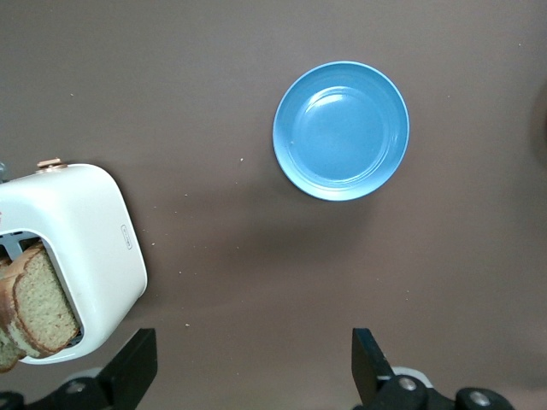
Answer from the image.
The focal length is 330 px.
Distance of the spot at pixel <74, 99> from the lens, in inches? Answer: 18.6 inches
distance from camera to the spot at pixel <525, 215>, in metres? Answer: 0.549 metres
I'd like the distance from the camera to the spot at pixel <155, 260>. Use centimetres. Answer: 54.4 centimetres
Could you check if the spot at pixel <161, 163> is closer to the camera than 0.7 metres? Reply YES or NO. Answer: YES
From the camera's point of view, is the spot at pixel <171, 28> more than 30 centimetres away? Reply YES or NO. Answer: YES
